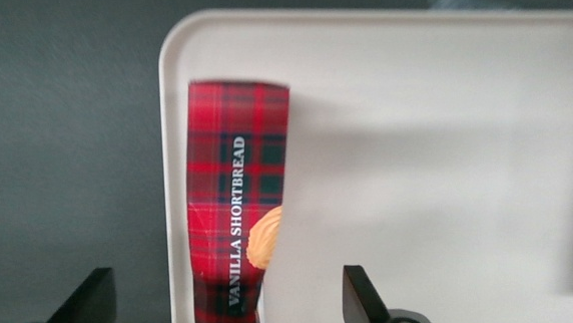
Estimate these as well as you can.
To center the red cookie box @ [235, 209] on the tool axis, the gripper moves 0.4cm to the right and 2.9cm up.
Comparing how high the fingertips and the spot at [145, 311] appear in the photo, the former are higher.
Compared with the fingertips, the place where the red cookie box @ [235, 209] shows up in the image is higher.
